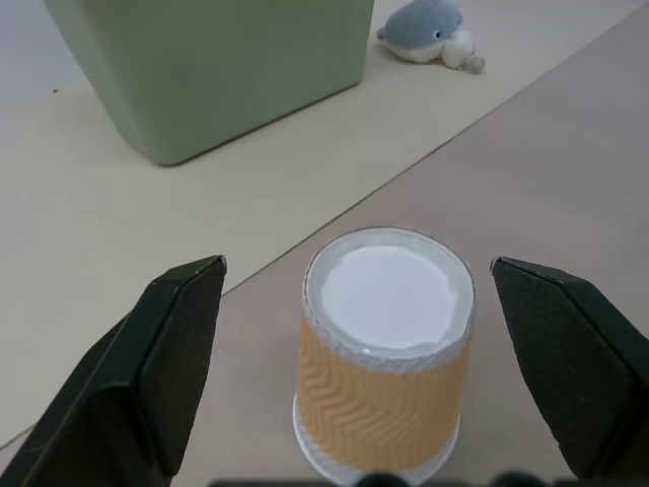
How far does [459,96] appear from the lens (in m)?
0.39

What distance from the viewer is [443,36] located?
425 mm

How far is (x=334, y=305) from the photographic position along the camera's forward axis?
0.376 feet

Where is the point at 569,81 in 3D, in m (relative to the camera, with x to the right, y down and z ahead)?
(0.251, -0.169, 0.409)

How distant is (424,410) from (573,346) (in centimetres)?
5.6

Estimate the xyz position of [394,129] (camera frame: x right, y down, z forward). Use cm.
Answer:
(6.0, -10.1, 34.9)

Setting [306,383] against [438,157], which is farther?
[438,157]

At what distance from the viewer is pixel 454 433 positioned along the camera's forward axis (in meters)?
0.14

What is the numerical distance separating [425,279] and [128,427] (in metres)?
0.09

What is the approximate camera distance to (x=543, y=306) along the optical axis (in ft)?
0.27

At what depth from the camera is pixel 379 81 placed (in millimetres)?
422

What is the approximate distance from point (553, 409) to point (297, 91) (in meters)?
0.34

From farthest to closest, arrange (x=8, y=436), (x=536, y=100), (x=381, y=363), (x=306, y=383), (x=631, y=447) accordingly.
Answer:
(x=536, y=100), (x=8, y=436), (x=306, y=383), (x=381, y=363), (x=631, y=447)

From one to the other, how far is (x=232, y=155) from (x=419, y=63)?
0.26 metres

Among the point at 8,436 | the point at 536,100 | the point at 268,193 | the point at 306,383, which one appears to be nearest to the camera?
the point at 306,383

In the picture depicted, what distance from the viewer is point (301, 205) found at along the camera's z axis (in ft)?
0.91

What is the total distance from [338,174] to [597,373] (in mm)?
252

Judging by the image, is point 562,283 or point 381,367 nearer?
point 562,283

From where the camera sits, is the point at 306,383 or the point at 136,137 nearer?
the point at 306,383

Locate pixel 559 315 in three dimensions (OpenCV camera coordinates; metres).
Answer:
(0.044, 0.013, 0.076)

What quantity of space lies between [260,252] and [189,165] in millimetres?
122

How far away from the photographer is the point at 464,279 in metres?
0.12

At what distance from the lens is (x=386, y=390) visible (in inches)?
4.26
